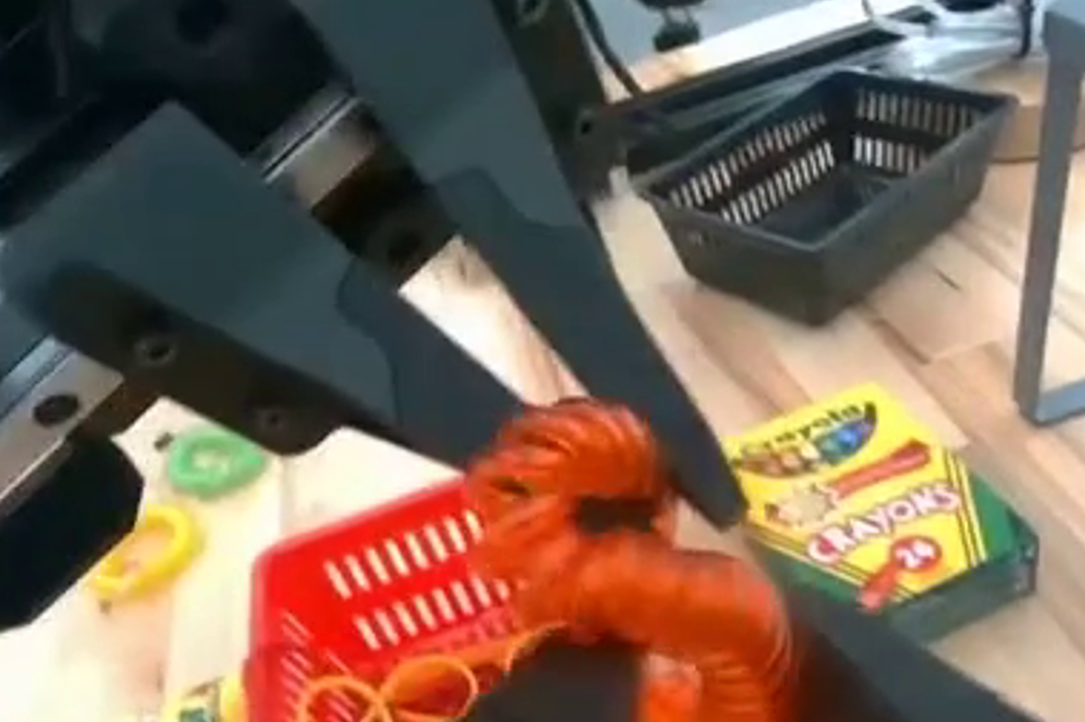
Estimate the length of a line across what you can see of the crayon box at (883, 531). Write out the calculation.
True span ≈ 10.1 cm
Edge pixels: (768, 424), (976, 617)
Span in pixels = sqrt((976 - 768)^2 + (617 - 424)^2) = 284 px
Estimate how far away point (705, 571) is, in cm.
8.9
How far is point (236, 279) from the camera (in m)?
0.106
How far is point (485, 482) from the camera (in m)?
0.095
